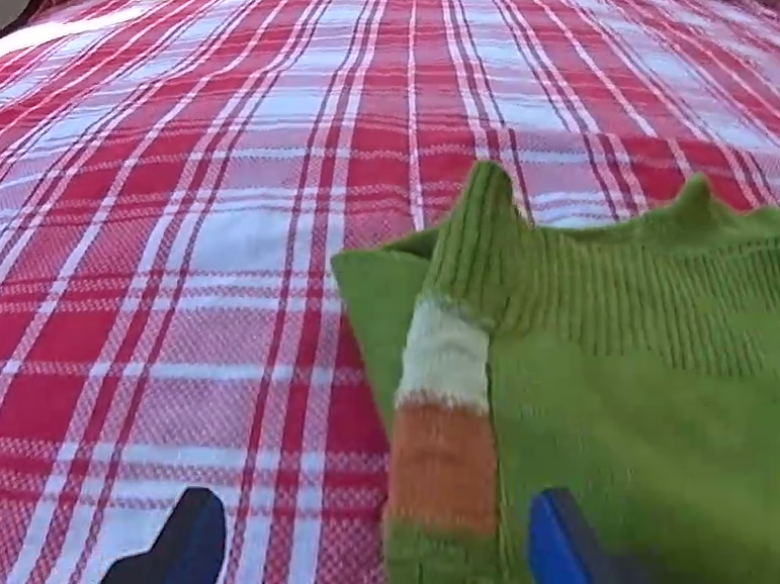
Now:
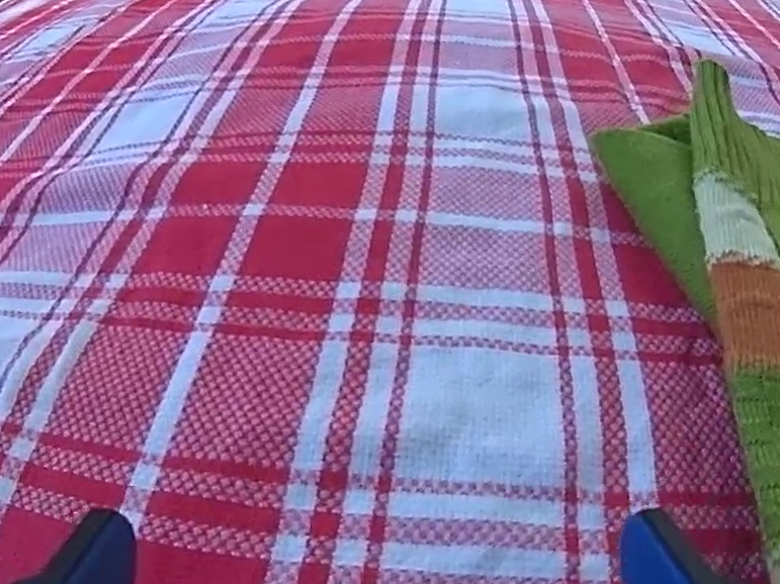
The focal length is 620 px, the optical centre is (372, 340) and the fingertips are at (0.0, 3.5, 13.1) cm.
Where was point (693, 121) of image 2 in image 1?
[441, 238]
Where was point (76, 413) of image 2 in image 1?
out of view
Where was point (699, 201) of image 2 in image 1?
[410, 333]
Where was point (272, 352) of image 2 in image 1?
out of view
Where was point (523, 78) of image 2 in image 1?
[300, 193]
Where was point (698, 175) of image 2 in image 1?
[420, 303]
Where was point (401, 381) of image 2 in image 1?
[90, 543]
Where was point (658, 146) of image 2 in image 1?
[396, 267]
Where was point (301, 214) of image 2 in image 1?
[47, 371]
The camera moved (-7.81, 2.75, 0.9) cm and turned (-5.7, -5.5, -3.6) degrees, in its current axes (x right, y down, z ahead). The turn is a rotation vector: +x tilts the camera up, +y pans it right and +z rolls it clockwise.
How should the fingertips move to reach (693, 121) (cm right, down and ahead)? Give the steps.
In image 1: (441, 238)
Lens distortion: too large to triangulate
Estimated depth ≈ 20.7 cm
Right of the camera ≈ 12.5 cm
Down from the camera ≈ -8.5 cm
From the fingertips = (right, down, depth) − fingertips = (12.5, -8.5, 20.7) − (0.0, 3.5, 13.1) = (12.5, -12.0, 7.6) cm
Would the fingertips close on that exact spot? no
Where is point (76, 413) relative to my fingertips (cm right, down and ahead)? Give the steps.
In image 1: out of view, so can't triangulate
Estimated depth ≈ 16.2 cm
Right of the camera ≈ -8.5 cm
Down from the camera ≈ 2.1 cm
From the fingertips = (right, down, depth) − fingertips = (-8.5, 2.1, 16.2) − (0.0, 3.5, 13.1) = (-8.5, -1.4, 3.1) cm
Would the fingertips close on that exact spot? no
